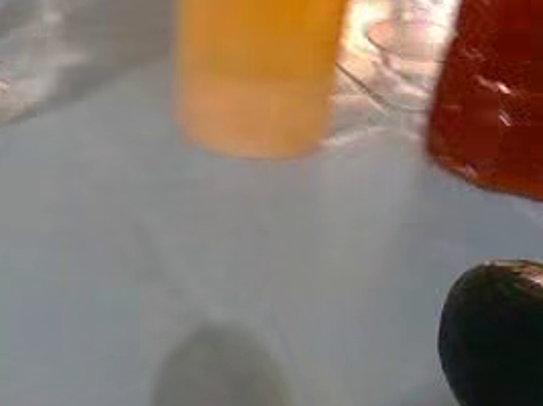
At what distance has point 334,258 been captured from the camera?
0.740ft

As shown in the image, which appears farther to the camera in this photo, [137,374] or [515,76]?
[515,76]

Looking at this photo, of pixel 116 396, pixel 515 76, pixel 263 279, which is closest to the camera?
pixel 116 396

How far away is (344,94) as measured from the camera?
1.046ft

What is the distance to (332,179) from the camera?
26.4 centimetres

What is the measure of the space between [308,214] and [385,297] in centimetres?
4.1

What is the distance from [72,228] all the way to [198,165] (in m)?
0.053

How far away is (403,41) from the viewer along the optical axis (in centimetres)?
37.3

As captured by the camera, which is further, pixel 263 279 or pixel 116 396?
pixel 263 279

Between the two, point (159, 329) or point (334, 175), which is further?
point (334, 175)

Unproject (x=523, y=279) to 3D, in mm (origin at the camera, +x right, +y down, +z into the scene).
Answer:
(27, 9, 95)

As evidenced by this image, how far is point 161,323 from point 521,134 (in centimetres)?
12.5

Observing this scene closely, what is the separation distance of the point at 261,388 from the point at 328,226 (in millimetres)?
72

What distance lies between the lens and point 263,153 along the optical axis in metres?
0.269

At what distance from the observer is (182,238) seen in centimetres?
22.6

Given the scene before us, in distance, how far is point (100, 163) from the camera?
0.258 meters

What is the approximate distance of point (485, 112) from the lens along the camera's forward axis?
0.841 feet

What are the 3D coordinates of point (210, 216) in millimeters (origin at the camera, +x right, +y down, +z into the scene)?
(-18, 4, 237)

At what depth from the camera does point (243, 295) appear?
0.676 ft

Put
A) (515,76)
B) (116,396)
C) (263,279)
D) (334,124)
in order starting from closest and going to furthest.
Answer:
1. (116,396)
2. (263,279)
3. (515,76)
4. (334,124)

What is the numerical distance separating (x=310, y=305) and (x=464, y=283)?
10.4 cm

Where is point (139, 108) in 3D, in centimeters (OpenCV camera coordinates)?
(-4.7, -3.3, 29.3)

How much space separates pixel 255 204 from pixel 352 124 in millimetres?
67
